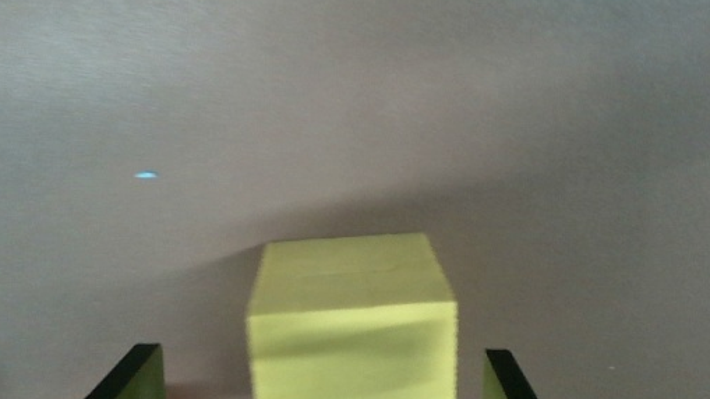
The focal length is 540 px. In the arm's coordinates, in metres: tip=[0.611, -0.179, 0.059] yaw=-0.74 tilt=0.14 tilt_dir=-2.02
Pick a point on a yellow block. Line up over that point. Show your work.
Yellow block: at (349, 352)
Going straight down, the gripper lands at: (323, 369)
Offset right in the picture: about 0.008 m
Offset up in the picture: about 0.006 m
Picture right, in the arm's axes = (cos(yaw), sin(yaw)) = (cos(-0.74), sin(-0.74)) = (0.738, -0.674)
Picture up, in the arm's axes = (-sin(yaw), cos(yaw)) = (0.674, 0.738)
Move = offset right * picture right + offset up * picture up = 0.008 * (0.738, -0.674) + 0.006 * (0.674, 0.738) = (0.010, -0.001) m
New position = tip + move = (0.611, -0.179) + (0.010, -0.001) = (0.621, -0.180) m
Distance to move = sqrt(0.010^2 + (-0.001)^2) = 0.010 m
Lined up before moving (within 0.02 m)? 0.010 < 0.02, so yes
